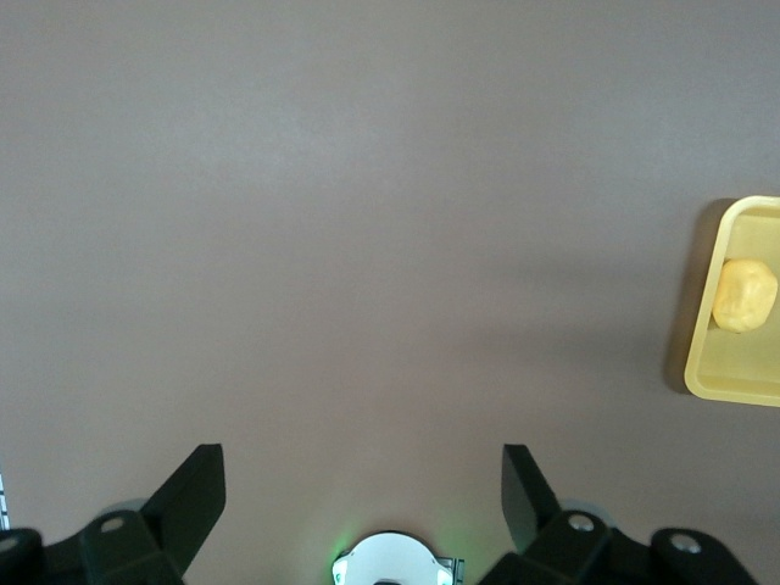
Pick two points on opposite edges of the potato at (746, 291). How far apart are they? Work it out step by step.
True size: about 9.0 cm
Edges: (735, 331), (755, 260)
Size in the image = sqrt((755 - 735)^2 + (331 - 260)^2) = 74 px
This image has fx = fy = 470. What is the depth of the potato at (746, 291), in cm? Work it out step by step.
Depth = focal length * true size / size in the image = 470 * 9.0 / 74 = 57.2 cm
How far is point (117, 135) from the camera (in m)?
0.638
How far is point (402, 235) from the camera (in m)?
0.631
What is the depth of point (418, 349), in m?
0.661
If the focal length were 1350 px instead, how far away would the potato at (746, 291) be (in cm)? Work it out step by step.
Depth = focal length * true size / size in the image = 1350 * 9.0 / 74 = 164.2 cm
